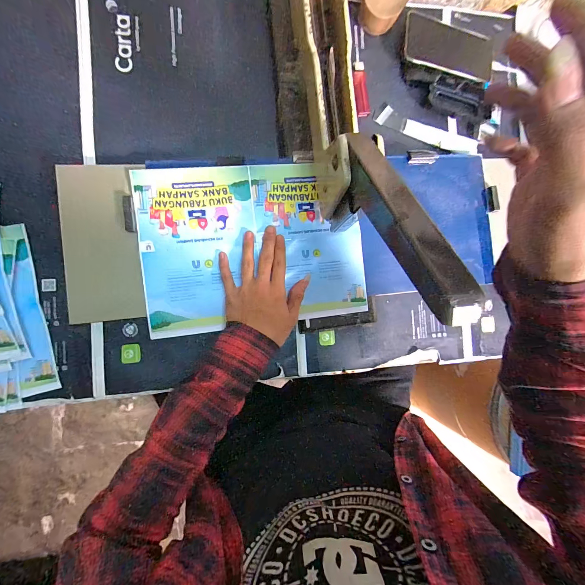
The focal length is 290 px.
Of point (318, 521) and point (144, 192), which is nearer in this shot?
point (318, 521)

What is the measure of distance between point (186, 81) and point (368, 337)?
0.474 metres

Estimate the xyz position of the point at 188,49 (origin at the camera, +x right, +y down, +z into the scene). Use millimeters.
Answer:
(-154, -360, 428)

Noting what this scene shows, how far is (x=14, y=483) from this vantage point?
108.7 centimetres

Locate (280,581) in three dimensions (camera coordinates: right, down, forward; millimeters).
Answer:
(-11, 269, 268)

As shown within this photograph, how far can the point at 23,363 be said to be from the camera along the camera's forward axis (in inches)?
14.54

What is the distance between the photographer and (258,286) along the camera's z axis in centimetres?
37.7

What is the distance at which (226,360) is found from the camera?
342mm

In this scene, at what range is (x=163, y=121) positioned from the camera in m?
0.422

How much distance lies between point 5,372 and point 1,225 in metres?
0.187

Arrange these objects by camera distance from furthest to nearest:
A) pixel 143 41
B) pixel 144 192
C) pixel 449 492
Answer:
pixel 143 41 > pixel 144 192 > pixel 449 492

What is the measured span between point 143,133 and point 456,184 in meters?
0.487

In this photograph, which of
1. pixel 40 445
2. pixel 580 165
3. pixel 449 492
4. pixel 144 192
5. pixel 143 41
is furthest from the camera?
pixel 40 445

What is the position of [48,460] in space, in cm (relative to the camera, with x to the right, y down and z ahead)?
(-90.6, 62.6, 107.2)

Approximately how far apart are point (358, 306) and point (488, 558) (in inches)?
11.06

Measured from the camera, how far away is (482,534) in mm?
238

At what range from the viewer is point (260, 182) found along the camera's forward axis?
0.405 meters

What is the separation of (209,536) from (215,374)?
15.3 centimetres

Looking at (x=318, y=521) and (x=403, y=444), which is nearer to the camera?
(x=318, y=521)

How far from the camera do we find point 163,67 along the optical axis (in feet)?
1.392

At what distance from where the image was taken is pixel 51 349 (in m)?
0.382

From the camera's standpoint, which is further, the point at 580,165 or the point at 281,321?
the point at 281,321

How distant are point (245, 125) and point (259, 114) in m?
0.026
